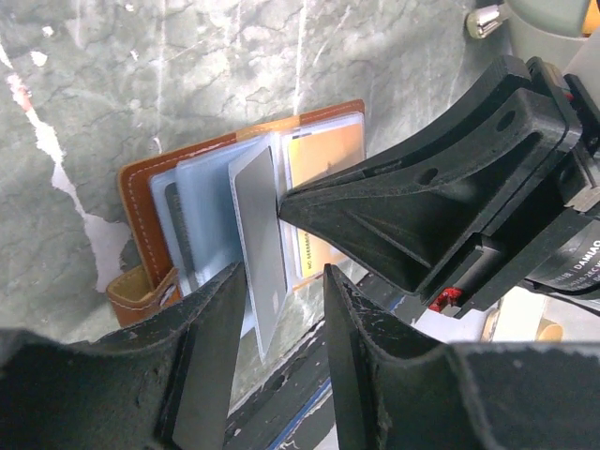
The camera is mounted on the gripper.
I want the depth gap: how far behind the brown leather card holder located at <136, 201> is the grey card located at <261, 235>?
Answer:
3.3 cm
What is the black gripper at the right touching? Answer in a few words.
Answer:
a grey card
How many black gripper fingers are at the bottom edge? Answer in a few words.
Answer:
two
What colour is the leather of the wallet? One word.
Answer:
brown
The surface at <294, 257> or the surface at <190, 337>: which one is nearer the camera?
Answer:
the surface at <190, 337>
